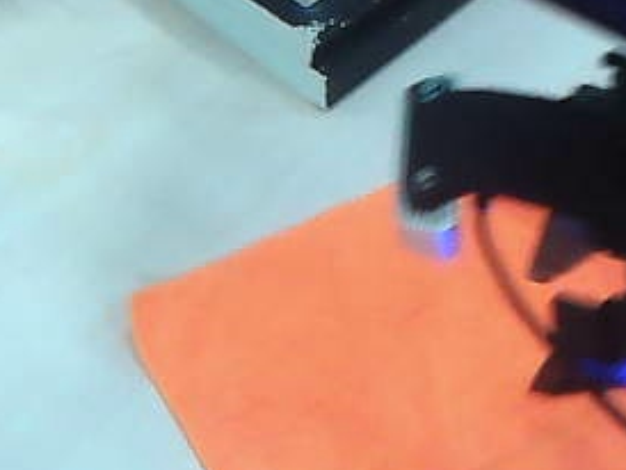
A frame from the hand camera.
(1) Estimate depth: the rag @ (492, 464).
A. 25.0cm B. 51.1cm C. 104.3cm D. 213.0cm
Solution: B
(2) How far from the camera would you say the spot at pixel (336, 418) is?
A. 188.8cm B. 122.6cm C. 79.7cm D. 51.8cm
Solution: D
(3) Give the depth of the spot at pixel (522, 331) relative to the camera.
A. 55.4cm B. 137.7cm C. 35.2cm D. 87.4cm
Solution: A
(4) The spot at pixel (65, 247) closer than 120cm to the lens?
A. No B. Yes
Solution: B
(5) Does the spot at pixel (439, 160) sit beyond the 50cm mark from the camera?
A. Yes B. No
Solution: B
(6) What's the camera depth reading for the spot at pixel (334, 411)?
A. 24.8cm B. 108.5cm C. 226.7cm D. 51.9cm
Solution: D
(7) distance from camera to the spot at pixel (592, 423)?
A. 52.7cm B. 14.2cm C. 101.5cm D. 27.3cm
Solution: A
